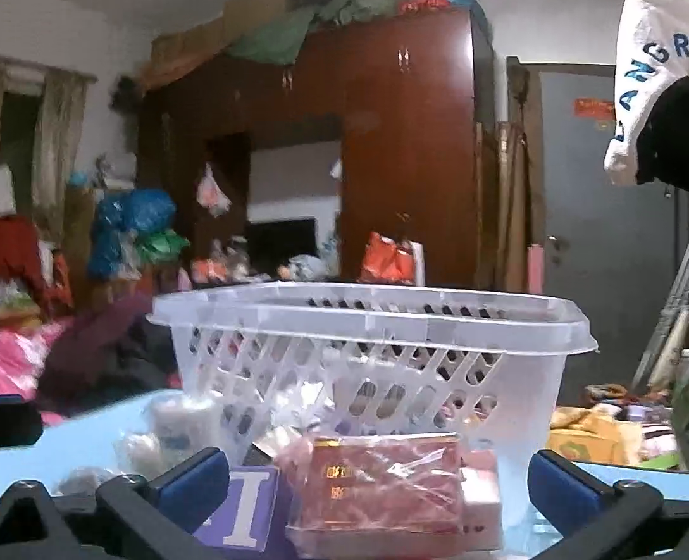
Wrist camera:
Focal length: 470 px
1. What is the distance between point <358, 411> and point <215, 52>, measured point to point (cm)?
around 345.2 cm
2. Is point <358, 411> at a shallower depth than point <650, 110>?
yes
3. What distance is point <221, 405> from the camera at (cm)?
around 28.4 cm
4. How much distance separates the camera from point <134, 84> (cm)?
around 363.5 cm
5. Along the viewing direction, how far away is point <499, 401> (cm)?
around 22.4 cm
